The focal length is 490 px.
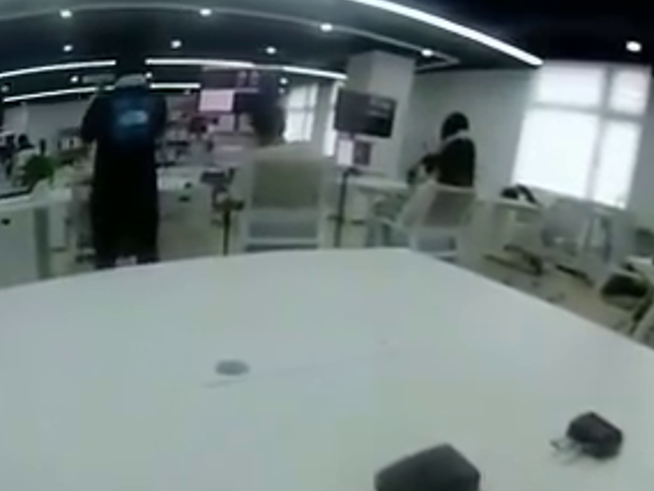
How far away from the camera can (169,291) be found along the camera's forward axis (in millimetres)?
865

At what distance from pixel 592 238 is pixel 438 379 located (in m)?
3.869

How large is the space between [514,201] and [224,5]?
3531 millimetres

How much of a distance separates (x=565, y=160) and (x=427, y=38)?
2112mm

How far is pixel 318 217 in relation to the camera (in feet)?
8.953

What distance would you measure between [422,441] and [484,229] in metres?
4.253

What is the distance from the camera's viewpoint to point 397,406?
0.487m

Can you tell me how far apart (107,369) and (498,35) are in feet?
16.802

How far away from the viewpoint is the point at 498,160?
521.9cm

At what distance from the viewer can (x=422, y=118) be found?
612.4cm

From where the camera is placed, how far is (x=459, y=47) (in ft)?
17.319

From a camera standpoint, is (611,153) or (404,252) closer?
(404,252)

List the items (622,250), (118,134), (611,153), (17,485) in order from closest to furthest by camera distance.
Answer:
(17,485) → (118,134) → (622,250) → (611,153)

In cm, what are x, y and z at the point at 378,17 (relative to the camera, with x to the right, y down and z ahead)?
(41.9, -252.5, 492.5)

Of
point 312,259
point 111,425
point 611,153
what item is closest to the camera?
point 111,425

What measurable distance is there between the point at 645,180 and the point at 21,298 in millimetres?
4562

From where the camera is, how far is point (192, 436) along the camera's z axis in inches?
16.50

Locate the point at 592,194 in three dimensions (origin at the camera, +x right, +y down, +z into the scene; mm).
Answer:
(2490, -613, 4218)

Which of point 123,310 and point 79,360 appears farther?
point 123,310

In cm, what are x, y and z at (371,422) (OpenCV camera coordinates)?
(4.2, 17.4, 45.6)

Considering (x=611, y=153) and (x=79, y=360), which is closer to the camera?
(x=79, y=360)

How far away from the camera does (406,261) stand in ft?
3.961

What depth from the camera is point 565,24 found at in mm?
3898
